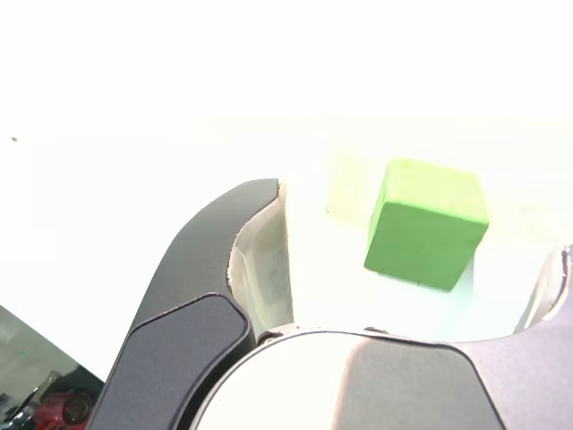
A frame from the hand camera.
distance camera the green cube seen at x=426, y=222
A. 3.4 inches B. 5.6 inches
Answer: B.
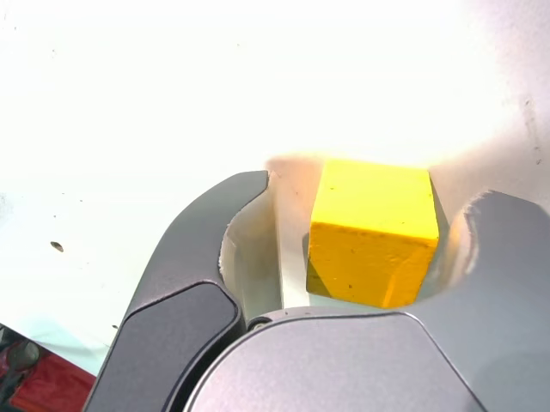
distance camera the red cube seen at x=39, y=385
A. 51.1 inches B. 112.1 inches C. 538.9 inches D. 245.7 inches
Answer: A.
